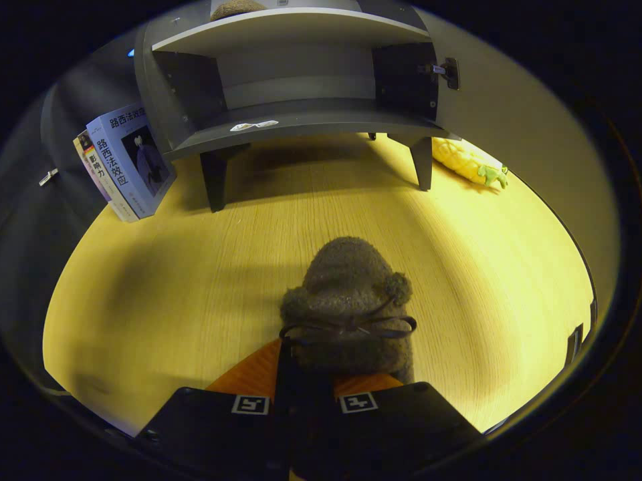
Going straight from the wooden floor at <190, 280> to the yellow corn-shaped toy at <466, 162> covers 47 centimeters.
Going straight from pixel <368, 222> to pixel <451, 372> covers 21 centimeters.
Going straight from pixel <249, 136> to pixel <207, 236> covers 15 centimeters.
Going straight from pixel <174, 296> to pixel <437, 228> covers 33 centimeters.
